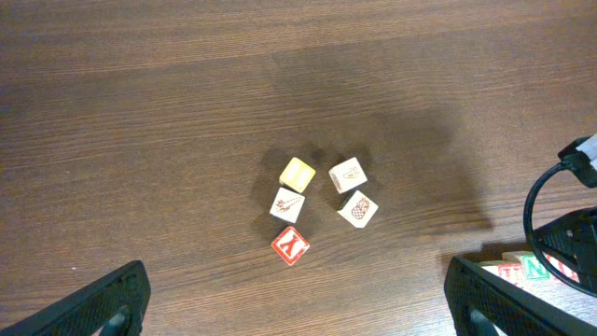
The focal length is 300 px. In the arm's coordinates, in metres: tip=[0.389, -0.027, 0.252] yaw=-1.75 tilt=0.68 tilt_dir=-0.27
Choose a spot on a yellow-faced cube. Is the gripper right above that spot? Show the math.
Yellow-faced cube: pixel (297, 175)
Going straight down, the gripper lands at: (282, 248)
Offset right in the picture ≈ 0.015 m
Offset up in the picture ≈ 0.078 m
Picture right, in the arm's axes = (cos(yaw), sin(yaw)) = (cos(-1.75), sin(-1.75)) = (-0.178, -0.984)
Picture up, in the arm's axes = (-sin(yaw), cos(yaw)) = (0.984, -0.178)
Move = offset right · picture right + offset up · picture up = 0.015 · (-0.178, -0.984) + 0.078 · (0.984, -0.178) = (0.074, -0.029) m
Goal = tip + move = (0.389, -0.027) + (0.074, -0.029) = (0.463, -0.056) m
Length of the move = √(0.074² + (-0.029)²) = 0.079 m
Lined up (within 0.02 m)? 0.079 ≥ 0.02, so no
